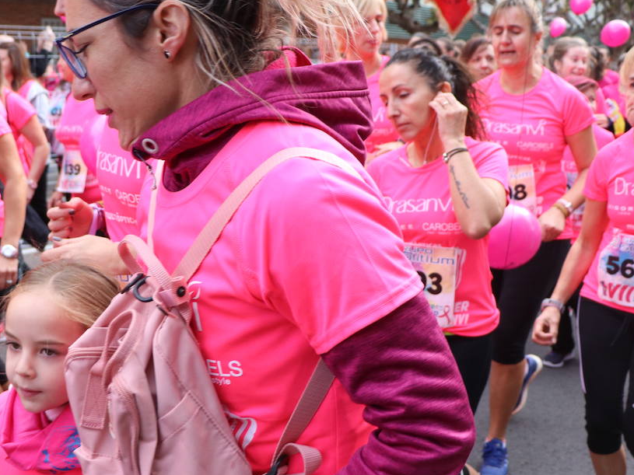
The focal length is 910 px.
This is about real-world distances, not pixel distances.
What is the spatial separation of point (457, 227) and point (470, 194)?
18cm

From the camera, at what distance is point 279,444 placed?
4.46 feet

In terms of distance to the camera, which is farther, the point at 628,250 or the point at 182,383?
the point at 628,250

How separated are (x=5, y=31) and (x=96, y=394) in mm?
24049

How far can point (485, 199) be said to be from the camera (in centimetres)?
342

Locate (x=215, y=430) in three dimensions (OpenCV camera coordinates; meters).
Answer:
(-0.15, 0.29, 1.33)

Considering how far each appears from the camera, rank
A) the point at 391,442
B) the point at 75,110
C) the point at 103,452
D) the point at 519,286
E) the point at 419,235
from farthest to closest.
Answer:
the point at 75,110 → the point at 519,286 → the point at 419,235 → the point at 103,452 → the point at 391,442

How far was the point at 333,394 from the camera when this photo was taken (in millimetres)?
1381

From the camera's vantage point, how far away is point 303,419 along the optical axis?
1.35 meters

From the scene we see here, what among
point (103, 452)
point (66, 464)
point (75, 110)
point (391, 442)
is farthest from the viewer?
point (75, 110)

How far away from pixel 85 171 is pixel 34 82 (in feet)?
13.0

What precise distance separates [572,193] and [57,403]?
12.1 feet

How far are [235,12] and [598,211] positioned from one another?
9.99ft

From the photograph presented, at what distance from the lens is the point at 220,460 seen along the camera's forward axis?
133 centimetres

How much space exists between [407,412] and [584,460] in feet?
13.0

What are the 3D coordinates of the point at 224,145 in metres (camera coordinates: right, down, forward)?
(-0.14, -0.13, 1.33)

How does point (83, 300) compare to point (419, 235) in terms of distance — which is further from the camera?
point (419, 235)

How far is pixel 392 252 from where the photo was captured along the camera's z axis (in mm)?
1218

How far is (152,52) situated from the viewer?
1298 mm

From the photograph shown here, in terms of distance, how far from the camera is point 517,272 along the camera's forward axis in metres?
4.76

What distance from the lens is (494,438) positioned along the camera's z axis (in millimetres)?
4554

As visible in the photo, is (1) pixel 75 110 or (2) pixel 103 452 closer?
(2) pixel 103 452

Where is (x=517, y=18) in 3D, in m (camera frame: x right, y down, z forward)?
(1.13, -1.24, 5.28)
